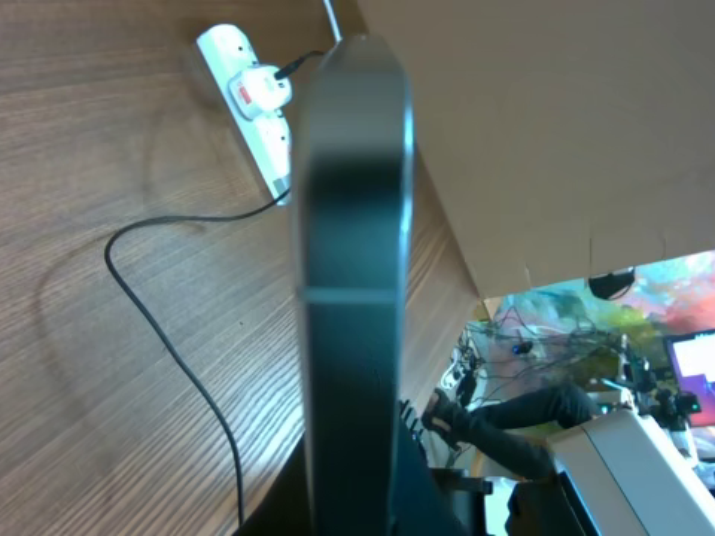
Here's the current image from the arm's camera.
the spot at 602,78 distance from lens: 28.4 inches
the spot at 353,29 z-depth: 31.8 inches
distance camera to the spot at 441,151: 34.9 inches
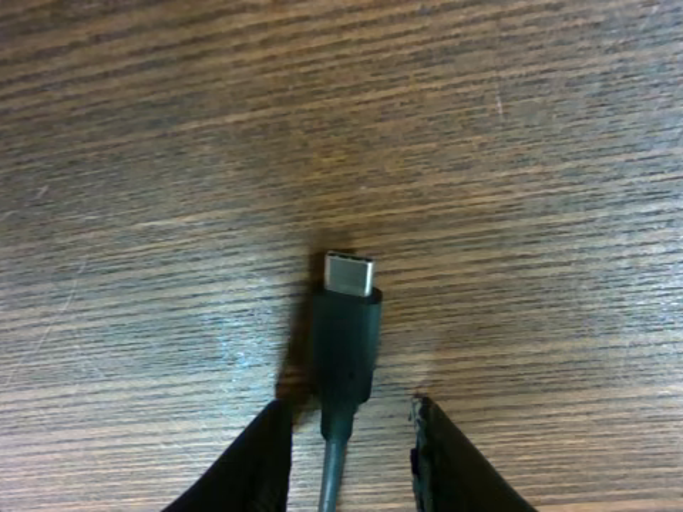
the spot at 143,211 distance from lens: 3.1 inches
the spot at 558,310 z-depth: 3.2 inches
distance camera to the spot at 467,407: 3.6 inches
